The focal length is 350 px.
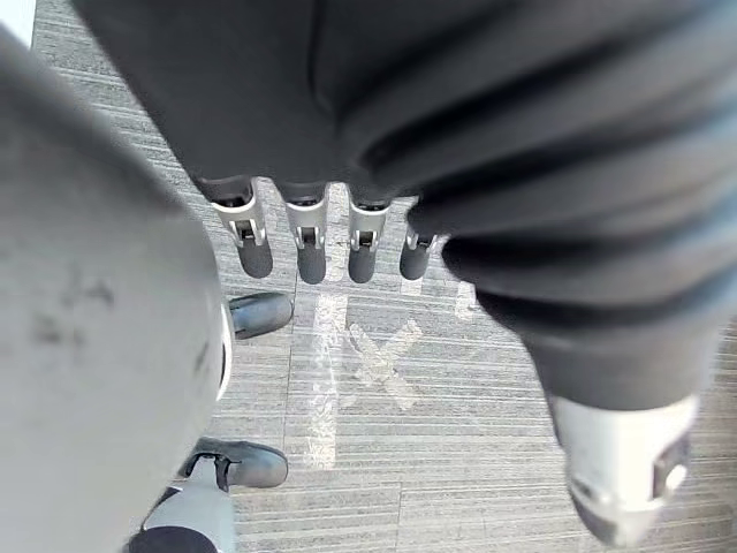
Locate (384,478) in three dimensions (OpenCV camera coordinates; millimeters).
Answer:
(11, 401, 732)

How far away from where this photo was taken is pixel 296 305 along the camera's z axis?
672 millimetres

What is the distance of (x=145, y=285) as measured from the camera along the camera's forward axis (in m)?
0.079

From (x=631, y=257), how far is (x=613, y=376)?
0.029 meters

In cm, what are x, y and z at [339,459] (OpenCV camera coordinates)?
(-8.0, 34.7, 70.3)

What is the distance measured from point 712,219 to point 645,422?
5.1 cm

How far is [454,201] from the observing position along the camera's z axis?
0.224 feet

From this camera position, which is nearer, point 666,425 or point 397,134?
point 397,134

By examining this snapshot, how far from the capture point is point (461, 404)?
2.543 feet

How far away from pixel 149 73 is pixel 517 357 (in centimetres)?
85.8

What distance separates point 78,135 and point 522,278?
102 mm

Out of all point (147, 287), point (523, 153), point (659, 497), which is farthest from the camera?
point (659, 497)

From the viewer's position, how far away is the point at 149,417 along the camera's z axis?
8.5 cm

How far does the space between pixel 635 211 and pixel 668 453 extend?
0.237 feet

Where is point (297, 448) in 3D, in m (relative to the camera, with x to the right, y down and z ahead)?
(-0.158, 0.315, 0.681)

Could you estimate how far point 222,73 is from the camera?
61mm

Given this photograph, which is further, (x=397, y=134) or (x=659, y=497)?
(x=659, y=497)

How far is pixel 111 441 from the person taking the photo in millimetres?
74

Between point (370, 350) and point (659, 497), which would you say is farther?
point (370, 350)

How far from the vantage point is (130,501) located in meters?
0.089

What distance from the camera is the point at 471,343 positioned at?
777 millimetres

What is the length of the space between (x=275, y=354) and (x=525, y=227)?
0.655m

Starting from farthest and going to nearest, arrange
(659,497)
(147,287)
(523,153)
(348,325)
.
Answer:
(348,325), (659,497), (147,287), (523,153)
